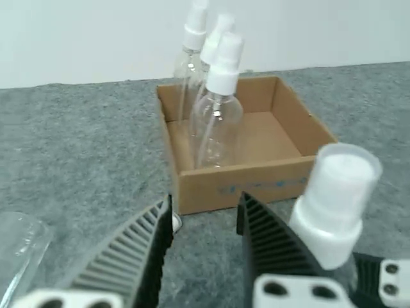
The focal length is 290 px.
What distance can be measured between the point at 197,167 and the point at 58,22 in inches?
11.50

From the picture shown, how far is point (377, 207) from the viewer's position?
0.284m

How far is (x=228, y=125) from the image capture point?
0.803 feet

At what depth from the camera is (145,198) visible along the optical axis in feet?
0.941

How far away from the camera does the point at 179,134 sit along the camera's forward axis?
36.0 centimetres

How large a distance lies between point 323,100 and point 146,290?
0.421m

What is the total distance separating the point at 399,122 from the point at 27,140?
48.3cm

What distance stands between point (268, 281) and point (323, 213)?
0.072 m

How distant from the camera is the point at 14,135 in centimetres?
35.6

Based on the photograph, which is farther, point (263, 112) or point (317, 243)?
point (263, 112)

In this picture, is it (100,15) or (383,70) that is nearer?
(100,15)

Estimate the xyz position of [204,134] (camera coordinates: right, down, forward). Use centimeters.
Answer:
(0.0, -1.9, 25.4)

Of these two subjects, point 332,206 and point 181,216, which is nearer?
point 332,206

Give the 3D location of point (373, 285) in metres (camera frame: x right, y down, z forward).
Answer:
(0.084, 0.064, 0.143)

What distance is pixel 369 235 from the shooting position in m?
0.259

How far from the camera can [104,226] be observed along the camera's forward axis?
0.262m

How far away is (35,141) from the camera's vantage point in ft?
1.137
